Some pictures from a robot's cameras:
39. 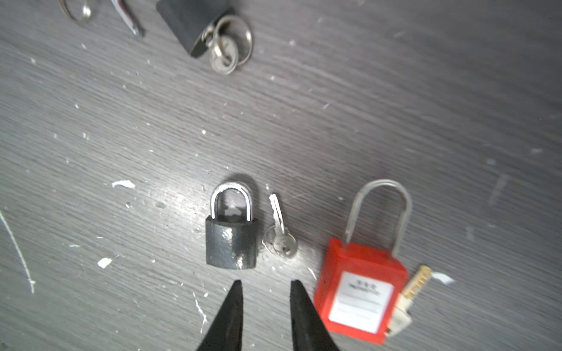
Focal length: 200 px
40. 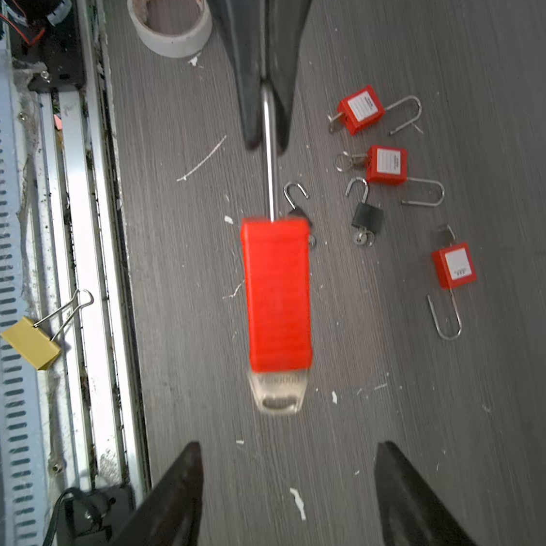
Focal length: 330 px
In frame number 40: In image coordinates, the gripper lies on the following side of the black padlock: left.
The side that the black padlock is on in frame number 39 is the left.
